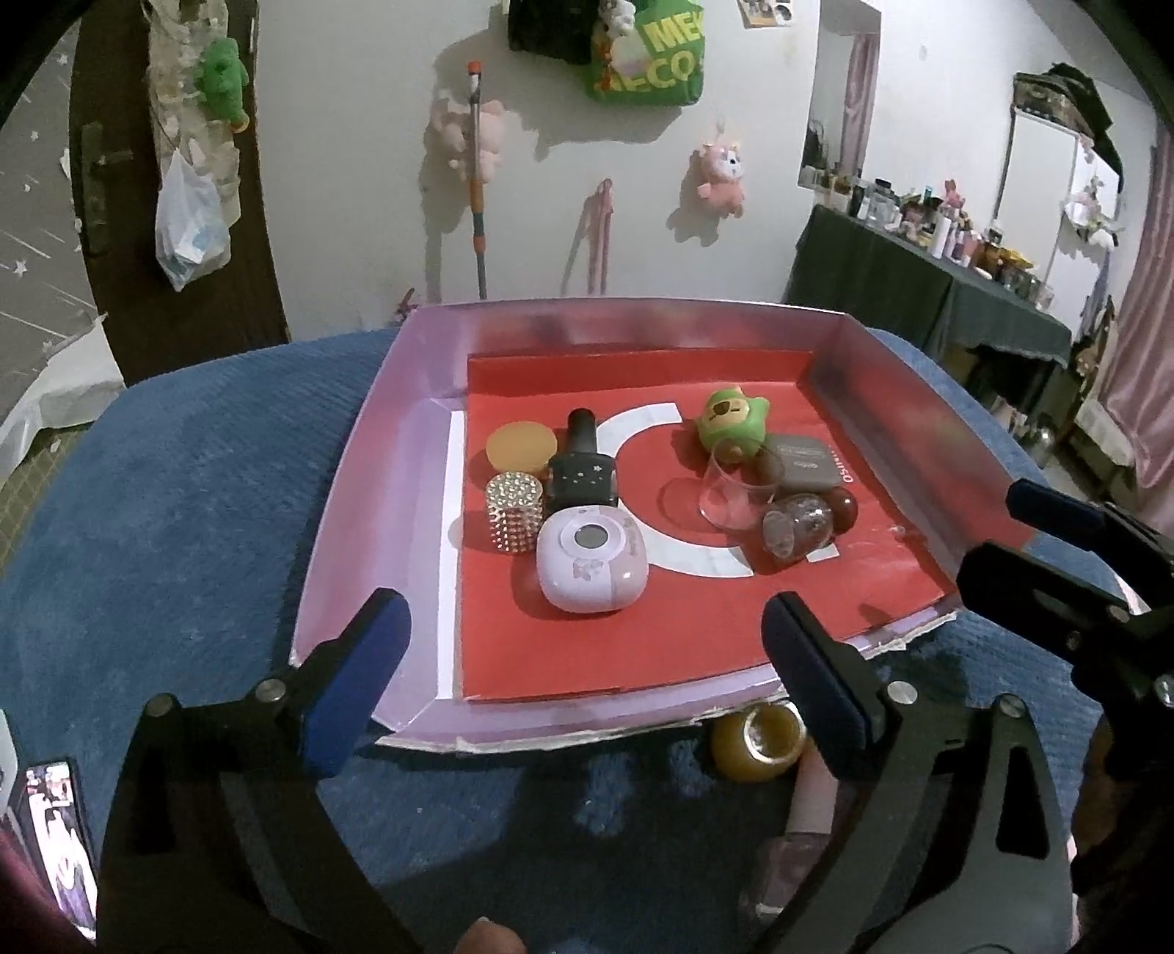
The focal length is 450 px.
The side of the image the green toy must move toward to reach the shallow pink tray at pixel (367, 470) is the left.
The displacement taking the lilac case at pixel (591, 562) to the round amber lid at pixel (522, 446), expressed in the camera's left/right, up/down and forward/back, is 4 cm to the left, 5 cm up and 6 cm forward.
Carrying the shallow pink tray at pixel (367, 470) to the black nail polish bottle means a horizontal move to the right in the frame.
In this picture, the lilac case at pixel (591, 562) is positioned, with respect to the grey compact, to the left.
